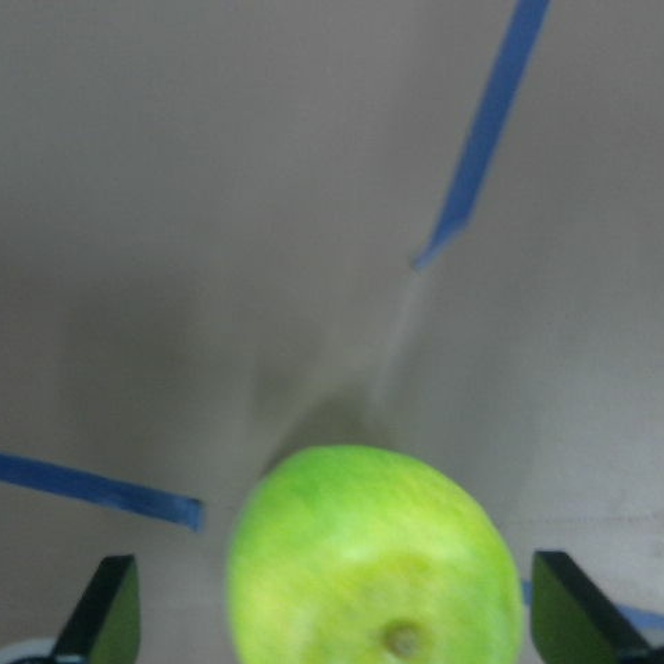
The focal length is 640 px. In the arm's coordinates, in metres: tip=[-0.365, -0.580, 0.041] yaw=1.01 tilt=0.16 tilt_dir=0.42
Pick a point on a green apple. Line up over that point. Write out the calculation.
Green apple: at (372, 557)
Where the gripper would land: (330, 566)
Gap right in the image ≈ 0.010 m
Gap up in the image ≈ 0.003 m
Image right, in the arm's axes = (cos(yaw), sin(yaw)) = (cos(1.01), sin(1.01)) = (0.532, 0.847)
Image up, in the arm's axes = (-sin(yaw), cos(yaw)) = (-0.847, 0.532)
Move = gap right × image right + gap up × image up = 0.010 × (0.532, 0.847) + 0.003 × (-0.847, 0.532) = (0.003, 0.010) m
Goal = tip + move = (-0.365, -0.580) + (0.003, 0.010) = (-0.362, -0.570) m
Length of the move = √(0.003² + 0.010²) = 0.010 m
Already lined up (within 0.02 m)? 0.010 < 0.02, so yes
